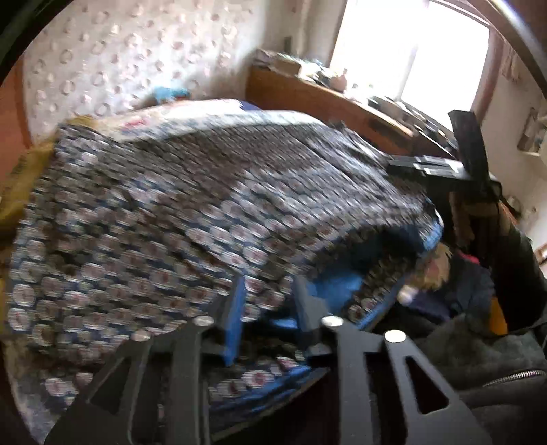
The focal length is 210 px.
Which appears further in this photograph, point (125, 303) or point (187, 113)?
point (187, 113)

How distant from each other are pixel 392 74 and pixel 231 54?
4.937 ft

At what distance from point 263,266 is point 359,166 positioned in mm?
266

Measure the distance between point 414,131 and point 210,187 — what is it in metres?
0.83

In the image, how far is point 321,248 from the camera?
187 mm

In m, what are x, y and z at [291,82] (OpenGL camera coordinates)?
(0.196, 1.259, -1.475)

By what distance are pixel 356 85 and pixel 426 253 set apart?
5.668 feet

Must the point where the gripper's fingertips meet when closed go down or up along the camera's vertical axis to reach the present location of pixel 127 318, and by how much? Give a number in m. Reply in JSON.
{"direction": "down", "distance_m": 0.025}

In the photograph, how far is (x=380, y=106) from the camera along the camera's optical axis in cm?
129.7

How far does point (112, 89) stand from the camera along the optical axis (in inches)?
44.48

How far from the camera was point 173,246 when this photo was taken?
0.16 metres

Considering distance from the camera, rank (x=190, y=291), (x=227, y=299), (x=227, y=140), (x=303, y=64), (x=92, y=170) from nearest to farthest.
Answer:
(x=227, y=299) < (x=190, y=291) < (x=92, y=170) < (x=227, y=140) < (x=303, y=64)

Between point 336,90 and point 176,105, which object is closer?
point 176,105

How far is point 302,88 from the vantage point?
4.685 ft

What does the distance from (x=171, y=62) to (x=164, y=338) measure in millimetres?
2147

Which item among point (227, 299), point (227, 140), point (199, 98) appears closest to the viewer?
point (227, 299)

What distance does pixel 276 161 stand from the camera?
11.32 inches

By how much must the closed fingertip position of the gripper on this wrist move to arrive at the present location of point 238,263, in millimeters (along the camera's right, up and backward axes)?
(-23, 9, -33)

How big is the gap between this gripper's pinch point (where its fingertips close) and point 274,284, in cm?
2.7

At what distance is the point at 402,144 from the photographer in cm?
104.5

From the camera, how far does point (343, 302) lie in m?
0.15

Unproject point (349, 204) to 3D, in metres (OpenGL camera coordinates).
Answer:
(0.099, 0.032, -0.244)

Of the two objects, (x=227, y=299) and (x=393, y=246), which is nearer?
(x=227, y=299)

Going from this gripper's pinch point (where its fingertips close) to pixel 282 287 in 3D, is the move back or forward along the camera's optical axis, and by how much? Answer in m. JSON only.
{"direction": "forward", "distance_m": 0.025}

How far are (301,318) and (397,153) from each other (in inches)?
55.53

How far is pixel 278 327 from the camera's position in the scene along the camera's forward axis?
0.438ft

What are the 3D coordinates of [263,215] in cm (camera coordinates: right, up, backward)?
(-0.4, 1.5, -20.7)
